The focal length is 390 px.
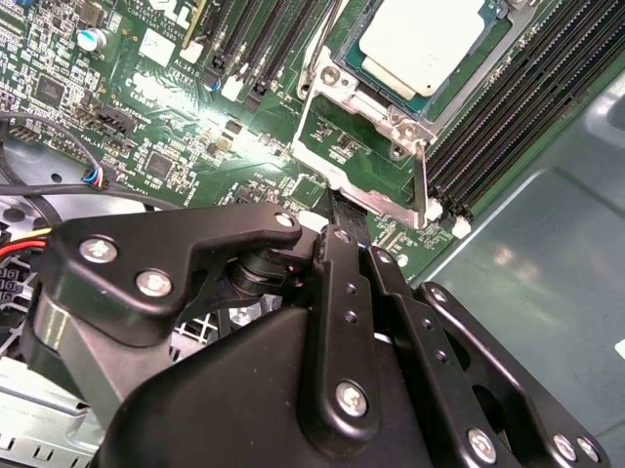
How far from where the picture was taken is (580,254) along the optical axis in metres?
0.16

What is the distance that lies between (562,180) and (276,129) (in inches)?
5.50

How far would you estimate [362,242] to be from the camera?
0.14 metres

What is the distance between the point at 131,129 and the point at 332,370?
0.568ft

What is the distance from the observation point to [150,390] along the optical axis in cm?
5.7

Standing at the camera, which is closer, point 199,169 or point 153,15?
point 153,15

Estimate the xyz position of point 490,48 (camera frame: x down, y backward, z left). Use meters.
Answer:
(-0.083, -0.173, -0.081)

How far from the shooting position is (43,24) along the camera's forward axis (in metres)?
0.17

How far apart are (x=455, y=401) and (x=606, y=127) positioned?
0.17 metres

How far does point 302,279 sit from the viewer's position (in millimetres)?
118

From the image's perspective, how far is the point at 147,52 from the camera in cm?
17.4

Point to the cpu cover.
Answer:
(420,179)

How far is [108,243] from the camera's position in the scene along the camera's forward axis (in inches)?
2.86

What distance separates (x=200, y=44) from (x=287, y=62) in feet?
0.13

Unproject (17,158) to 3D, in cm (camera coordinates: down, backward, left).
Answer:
(-4.1, -21.2, 16.3)

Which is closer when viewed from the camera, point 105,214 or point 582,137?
point 582,137

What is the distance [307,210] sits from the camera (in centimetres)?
21.7

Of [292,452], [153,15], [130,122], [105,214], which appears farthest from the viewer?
[105,214]
